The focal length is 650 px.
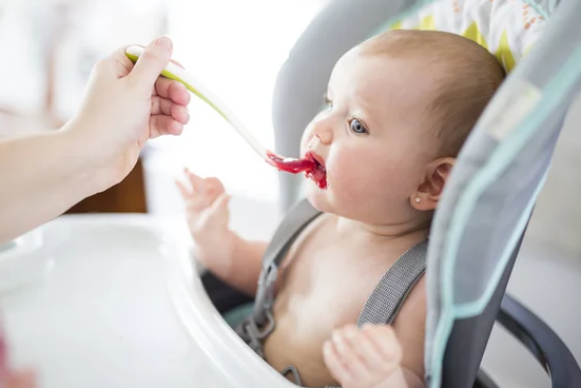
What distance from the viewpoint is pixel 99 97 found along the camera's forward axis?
52cm

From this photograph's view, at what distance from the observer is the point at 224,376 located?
1.86 ft

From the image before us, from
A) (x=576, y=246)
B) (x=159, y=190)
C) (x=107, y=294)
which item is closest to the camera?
(x=107, y=294)

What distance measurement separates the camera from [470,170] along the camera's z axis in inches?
16.2

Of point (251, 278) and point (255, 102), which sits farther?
point (255, 102)

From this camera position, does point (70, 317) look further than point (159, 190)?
No

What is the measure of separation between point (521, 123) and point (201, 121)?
787 millimetres

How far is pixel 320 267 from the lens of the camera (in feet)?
2.22

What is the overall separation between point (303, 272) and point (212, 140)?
0.50 m

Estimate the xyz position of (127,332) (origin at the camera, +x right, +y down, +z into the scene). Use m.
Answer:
(-0.16, 0.14, 0.64)

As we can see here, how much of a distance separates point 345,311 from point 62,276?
315mm

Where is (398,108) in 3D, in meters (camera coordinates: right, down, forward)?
(0.09, -0.08, 0.57)

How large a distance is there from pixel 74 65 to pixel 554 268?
1011 millimetres

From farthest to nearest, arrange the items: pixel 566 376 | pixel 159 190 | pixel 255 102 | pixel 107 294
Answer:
1. pixel 159 190
2. pixel 255 102
3. pixel 107 294
4. pixel 566 376

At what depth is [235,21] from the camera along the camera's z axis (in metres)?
1.06

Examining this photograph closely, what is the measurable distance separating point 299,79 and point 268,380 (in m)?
0.34

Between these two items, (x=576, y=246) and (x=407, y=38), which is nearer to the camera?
(x=407, y=38)

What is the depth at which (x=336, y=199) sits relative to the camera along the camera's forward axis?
0.61 m

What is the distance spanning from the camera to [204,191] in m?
0.76

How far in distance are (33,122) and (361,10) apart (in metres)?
0.96

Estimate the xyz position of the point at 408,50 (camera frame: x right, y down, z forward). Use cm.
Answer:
(10, -13, 58)

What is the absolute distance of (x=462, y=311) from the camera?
0.47 metres

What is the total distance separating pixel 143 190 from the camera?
4.83 ft
